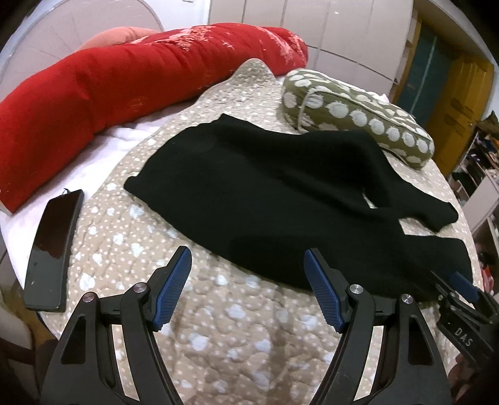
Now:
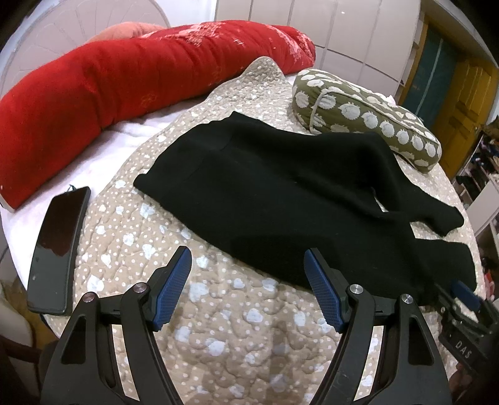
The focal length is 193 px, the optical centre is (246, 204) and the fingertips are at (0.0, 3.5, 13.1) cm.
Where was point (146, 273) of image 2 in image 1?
[135, 271]
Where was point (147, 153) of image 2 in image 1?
[137, 156]
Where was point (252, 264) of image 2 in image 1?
[235, 262]
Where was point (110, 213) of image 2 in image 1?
[102, 214]
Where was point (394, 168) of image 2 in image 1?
[384, 165]
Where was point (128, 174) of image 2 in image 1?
[119, 177]
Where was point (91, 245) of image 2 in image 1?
[83, 245]
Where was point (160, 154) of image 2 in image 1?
[149, 157]
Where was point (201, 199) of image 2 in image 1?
[187, 199]
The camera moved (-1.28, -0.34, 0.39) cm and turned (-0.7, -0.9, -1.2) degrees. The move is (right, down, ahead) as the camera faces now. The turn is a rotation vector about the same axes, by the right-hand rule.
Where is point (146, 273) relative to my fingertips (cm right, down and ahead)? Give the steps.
Same point in image 1: (135, 271)
Lens distortion: too large to triangulate
Estimated depth ≈ 14.0 cm
Right of the camera ≈ -8.5 cm
Down from the camera ≈ 5.9 cm
Offset = (right, down, depth) - fingertips = (-8.5, 5.9, 14.0) - (0.0, 3.5, 13.1) = (-8.5, 2.4, 0.9) cm
Would the fingertips close on that exact spot? no
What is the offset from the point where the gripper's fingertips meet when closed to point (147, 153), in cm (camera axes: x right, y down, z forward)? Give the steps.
Same point in image 1: (137, 156)
Lens distortion: too large to triangulate
Estimated depth ≈ 22.9 cm
Right of the camera ≈ -13.4 cm
Down from the camera ≈ -6.9 cm
Offset = (right, down, depth) - fingertips = (-13.4, -6.9, 22.9) - (0.0, 3.5, 13.1) = (-13.4, -10.4, 9.8) cm
Would the fingertips close on that exact spot? no
